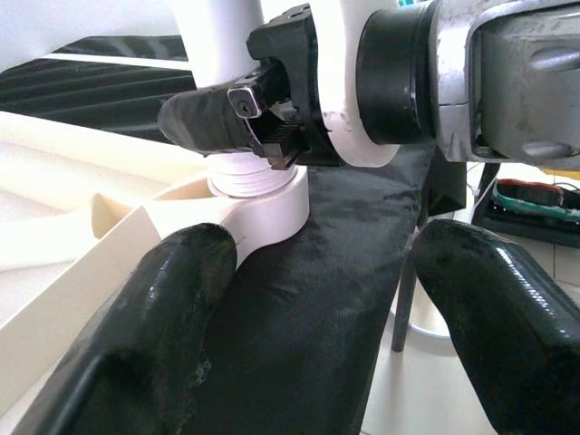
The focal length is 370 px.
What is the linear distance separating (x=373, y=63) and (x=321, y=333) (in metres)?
0.119

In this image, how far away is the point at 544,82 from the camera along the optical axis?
0.076 m

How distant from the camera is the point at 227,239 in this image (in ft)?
0.310

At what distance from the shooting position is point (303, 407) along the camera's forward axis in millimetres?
147

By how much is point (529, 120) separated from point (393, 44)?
39 millimetres

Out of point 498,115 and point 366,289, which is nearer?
point 498,115

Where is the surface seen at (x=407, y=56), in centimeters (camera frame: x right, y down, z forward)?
(3.1, -4.3, 9.7)

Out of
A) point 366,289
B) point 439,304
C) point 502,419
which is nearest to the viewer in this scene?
point 502,419

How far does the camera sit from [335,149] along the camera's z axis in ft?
0.384

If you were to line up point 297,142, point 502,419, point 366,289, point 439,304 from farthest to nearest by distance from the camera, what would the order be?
point 366,289
point 297,142
point 439,304
point 502,419

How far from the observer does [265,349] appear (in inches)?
6.66

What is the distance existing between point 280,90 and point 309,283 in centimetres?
11.0

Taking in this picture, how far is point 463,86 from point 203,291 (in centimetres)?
8.0

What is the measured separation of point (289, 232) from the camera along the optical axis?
0.226m

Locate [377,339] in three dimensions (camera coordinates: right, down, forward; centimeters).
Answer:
(3.9, 5.5, 16.7)

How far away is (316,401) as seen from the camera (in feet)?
0.488

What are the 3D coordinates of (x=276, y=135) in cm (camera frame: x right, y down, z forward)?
(-0.5, -2.7, 12.0)

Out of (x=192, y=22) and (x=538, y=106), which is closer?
(x=538, y=106)

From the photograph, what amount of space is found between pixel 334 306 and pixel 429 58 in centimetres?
12.2

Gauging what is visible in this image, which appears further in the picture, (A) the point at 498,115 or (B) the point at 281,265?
(B) the point at 281,265

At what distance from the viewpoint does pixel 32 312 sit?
0.153 m

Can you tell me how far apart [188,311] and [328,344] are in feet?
0.364

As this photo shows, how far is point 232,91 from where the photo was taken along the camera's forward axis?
11.3cm
